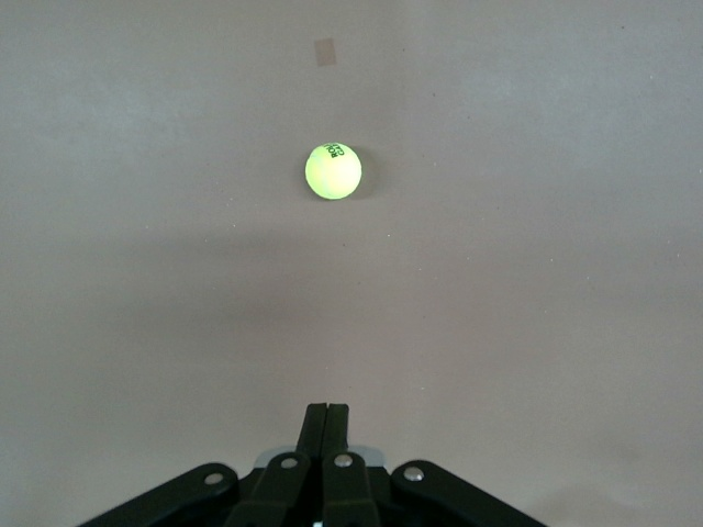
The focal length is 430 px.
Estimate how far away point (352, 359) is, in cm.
62.8
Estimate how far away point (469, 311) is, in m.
0.592
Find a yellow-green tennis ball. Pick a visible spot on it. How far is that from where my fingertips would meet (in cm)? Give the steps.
Where the fingertips would meet: pixel (328, 429), depth ≈ 16.4 cm
Yellow-green tennis ball: pixel (333, 167), depth ≈ 49.5 cm
Forward = object depth - fingertip depth = 49.5 - 16.4 = 33.1 cm
Right of the fingertips ≈ -1.5 cm
Down from the fingertips ≈ -17.9 cm
Straight-line distance = sqrt(forward^2 + right^2 + down^2) = sqrt(33.1^2 + (-1.5)^2 + (-17.9)^2) = 37.7 cm
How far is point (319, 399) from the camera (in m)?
0.651
